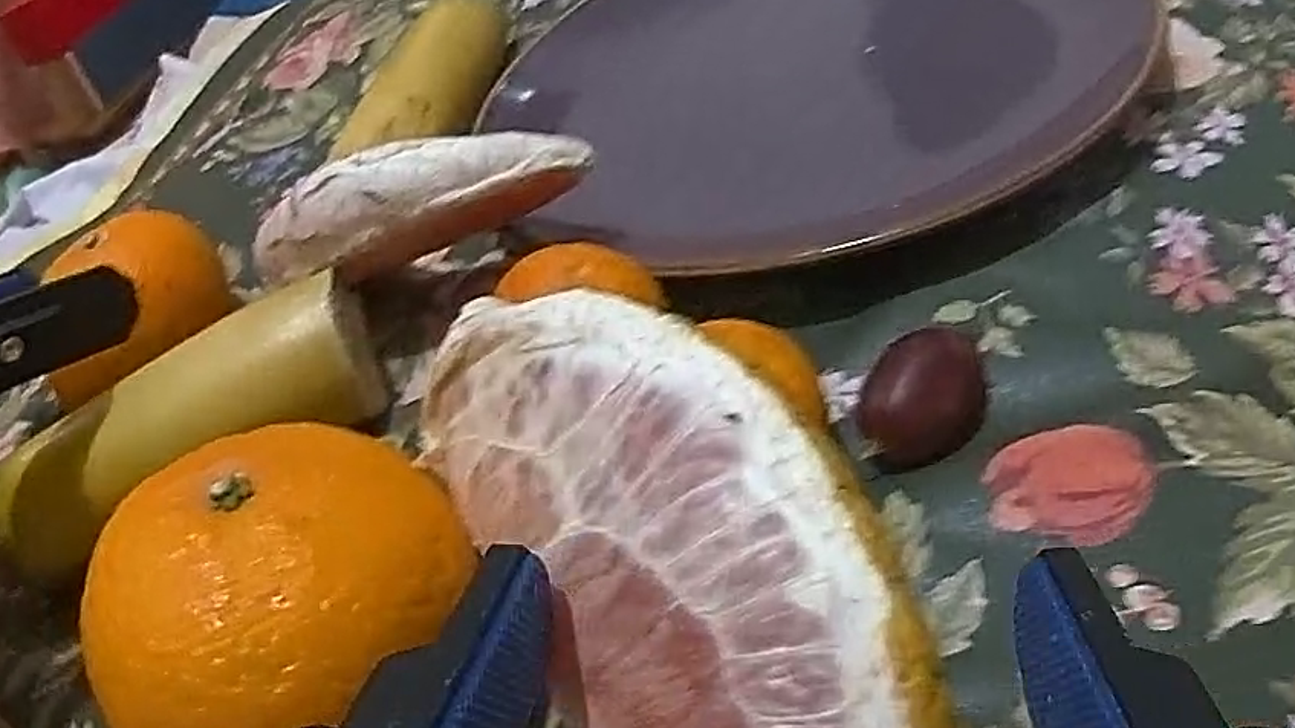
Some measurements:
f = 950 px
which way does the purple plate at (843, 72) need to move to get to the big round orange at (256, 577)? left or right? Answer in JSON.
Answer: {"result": "left"}
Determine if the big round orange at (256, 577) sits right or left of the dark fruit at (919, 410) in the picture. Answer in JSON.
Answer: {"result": "left"}
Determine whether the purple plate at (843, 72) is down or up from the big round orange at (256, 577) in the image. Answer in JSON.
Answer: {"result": "up"}
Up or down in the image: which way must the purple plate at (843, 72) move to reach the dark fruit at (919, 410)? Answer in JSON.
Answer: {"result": "down"}
